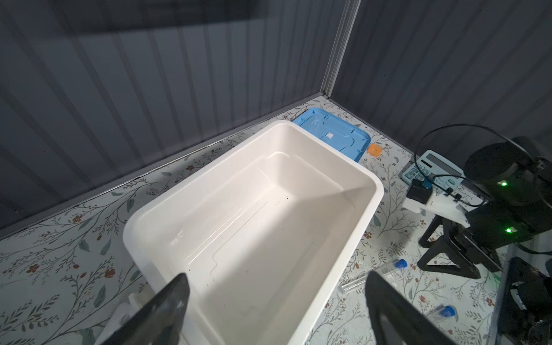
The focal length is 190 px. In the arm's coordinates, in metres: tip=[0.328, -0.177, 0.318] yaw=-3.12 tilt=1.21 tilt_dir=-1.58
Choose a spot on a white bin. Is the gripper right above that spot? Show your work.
White bin: at (261, 224)
Going straight down, the gripper lands at: (260, 339)
Error right in the image ≈ -0.005 m
Error up in the image ≈ 0.188 m
Image right, in the arm's axes = (cos(yaw), sin(yaw)) = (cos(-3.12), sin(-3.12)) = (-1.000, -0.022)
Image up, in the arm's axes = (-sin(yaw), cos(yaw)) = (0.022, -1.000)
Move = error right × image right + error up × image up = -0.005 × (-1.000, -0.022) + 0.188 × (0.022, -1.000) = (0.009, -0.188) m
Goal = tip + move = (0.328, -0.177) + (0.009, -0.188) = (0.337, -0.365) m
Length of the move = √(0.009² + (-0.188)²) = 0.188 m
Lined up (within 0.02 m)? 0.188 ≥ 0.02, so no
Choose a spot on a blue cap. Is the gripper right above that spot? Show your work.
Blue cap: at (401, 264)
Going straight down, the gripper lands at: (260, 339)
Error right in the image ≈ 0.293 m
Error up in the image ≈ 0.115 m
Image right, in the arm's axes = (cos(yaw), sin(yaw)) = (cos(-3.12), sin(-3.12)) = (-1.000, -0.022)
Image up, in the arm's axes = (-sin(yaw), cos(yaw)) = (0.022, -1.000)
Move = error right × image right + error up × image up = 0.293 × (-1.000, -0.022) + 0.115 × (0.022, -1.000) = (-0.290, -0.121) m
Goal = tip + move = (0.328, -0.177) + (-0.290, -0.121) = (0.038, -0.298) m
Length of the move = √((-0.290)² + (-0.121)²) = 0.314 m
Lined up (within 0.02 m)? 0.314 ≥ 0.02, so no
